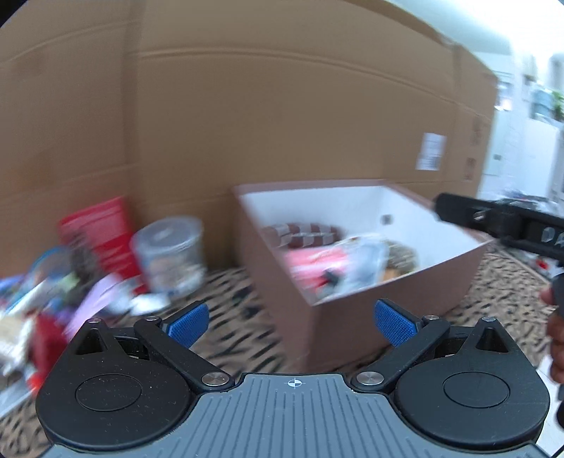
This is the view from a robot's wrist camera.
Input: How far does point column 257, row 88 lie from the point of view of this shot? Use cm. Leave out the unit.
Output: 32.6
Input: What's the extra depth of point column 267, row 313 beyond point column 406, row 278? Use cm. Leave out the unit.
Output: 10.3
Input: What distance is point column 135, row 98 from the camera at? Use cm. Leave out the unit.
Output: 26.5
Input: From the camera's point of view, which is nearer: point column 276, row 119 or point column 186, row 33?
Output: point column 186, row 33
